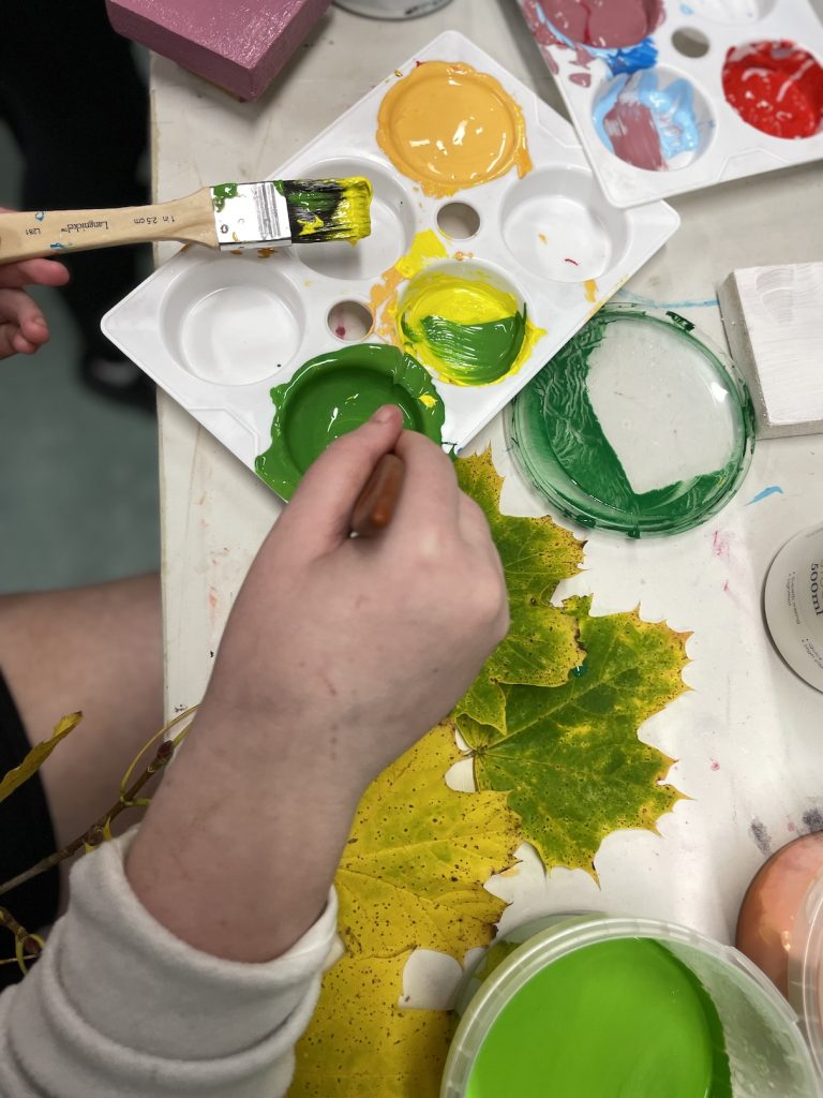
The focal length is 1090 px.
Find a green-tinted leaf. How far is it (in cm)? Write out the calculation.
Position in the image: (585, 741)
Edges: (535, 844), (644, 623)
Span in the image = √((644 - 535)² + (844 - 623)²) = 246 px
Physical span ≈ 9.1 cm
Distance from the camera = focal length × physical span / span in the image = 1090 × 9.1 / 246 = 40.3 cm
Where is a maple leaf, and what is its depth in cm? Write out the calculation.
Position in the image: (528, 595)
Edges: (489, 448), (499, 718)
Span in the image = √((499 - 489)² + (718 - 448)²) = 270 px
Physical span ≈ 10.1 cm
Distance from the camera = focal length × physical span / span in the image = 1090 × 10.1 / 270 = 40.8 cm
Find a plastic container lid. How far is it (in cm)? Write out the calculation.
Position in the image: (636, 424)
Edges: (508, 430), (751, 419)
Span in the image = √((751 - 508)² + (430 - 419)²) = 243 px
Physical span ≈ 10.0 cm
Distance from the camera = focal length × physical span / span in the image = 1090 × 10.0 / 243 = 44.9 cm
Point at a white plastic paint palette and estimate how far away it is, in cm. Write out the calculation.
Position in the image: (331, 282)
Edges: (130, 357), (660, 203)
Span in the image = √((660 - 130)² + (357 - 203)²) = 552 px
Physical span ≈ 22.8 cm
Distance from the camera = focal length × physical span / span in the image = 1090 × 22.8 / 552 = 45.0 cm
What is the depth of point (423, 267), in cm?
44.8
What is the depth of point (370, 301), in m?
0.442
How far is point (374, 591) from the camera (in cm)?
30.2
